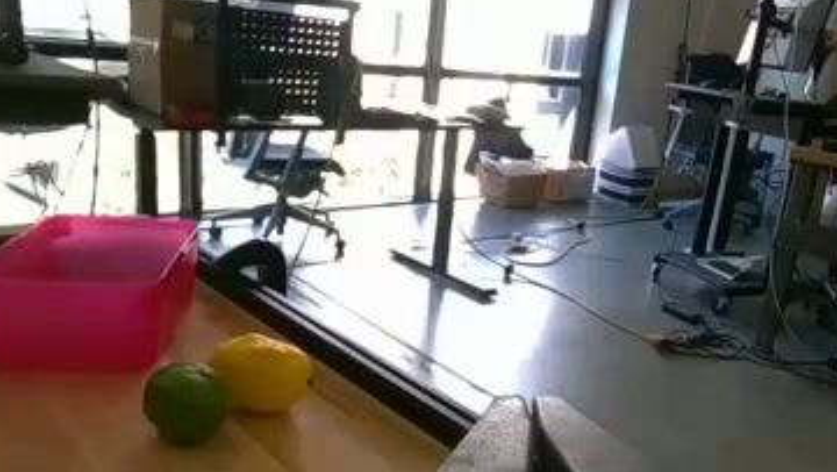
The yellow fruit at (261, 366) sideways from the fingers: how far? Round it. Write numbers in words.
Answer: Left: fourteen centimetres.
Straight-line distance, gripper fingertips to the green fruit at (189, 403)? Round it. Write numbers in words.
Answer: Thirty-seven centimetres.
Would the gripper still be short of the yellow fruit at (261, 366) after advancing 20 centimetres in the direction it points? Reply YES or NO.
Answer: YES.
